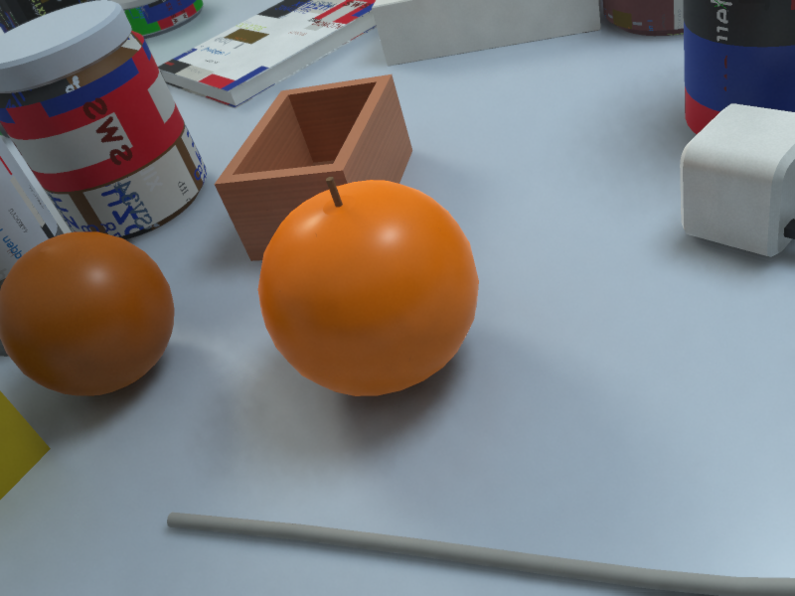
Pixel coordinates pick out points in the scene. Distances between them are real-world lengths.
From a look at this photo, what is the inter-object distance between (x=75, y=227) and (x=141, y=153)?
0.063m

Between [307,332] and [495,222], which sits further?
[495,222]

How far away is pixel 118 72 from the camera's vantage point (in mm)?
369

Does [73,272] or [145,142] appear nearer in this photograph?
[73,272]

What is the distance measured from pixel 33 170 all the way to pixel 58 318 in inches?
6.34

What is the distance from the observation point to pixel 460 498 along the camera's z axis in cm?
23.2

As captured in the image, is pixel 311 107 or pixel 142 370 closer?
pixel 142 370

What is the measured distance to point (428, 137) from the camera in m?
0.416

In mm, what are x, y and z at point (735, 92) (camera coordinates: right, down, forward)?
(139, -84, 307)

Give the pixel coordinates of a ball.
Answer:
(85, 313)

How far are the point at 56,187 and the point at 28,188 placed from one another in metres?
0.055

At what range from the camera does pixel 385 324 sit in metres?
0.230

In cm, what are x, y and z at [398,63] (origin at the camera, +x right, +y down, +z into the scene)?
(0.1, -15.9, 50.5)

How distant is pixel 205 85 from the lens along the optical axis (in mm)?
543

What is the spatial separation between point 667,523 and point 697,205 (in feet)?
0.416

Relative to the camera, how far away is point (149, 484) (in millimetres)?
270

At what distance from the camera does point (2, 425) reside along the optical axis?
280 millimetres

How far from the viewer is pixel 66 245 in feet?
0.931
